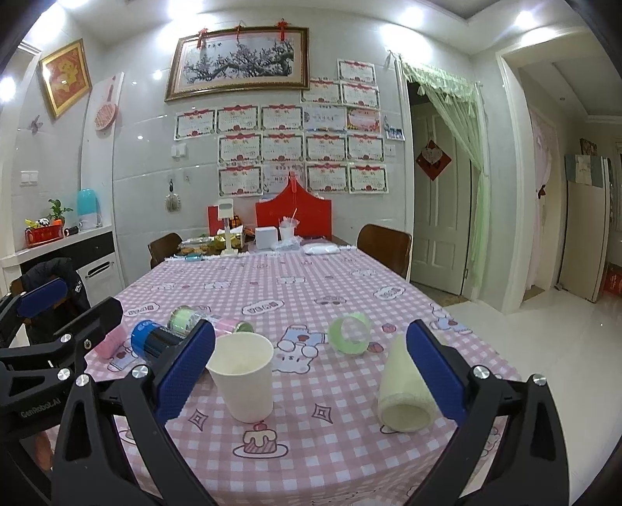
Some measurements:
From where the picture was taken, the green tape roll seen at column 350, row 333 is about 40 cm away.
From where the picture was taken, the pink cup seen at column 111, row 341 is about 28 cm away.
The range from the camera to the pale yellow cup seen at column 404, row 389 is 18 cm.
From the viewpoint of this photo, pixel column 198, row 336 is 9 cm away.
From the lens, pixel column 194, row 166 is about 131 cm away.
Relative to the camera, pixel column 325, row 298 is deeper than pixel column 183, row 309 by 20 cm.
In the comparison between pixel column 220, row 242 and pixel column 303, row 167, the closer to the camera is pixel column 220, row 242.
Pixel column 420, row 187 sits 227 cm from the camera.
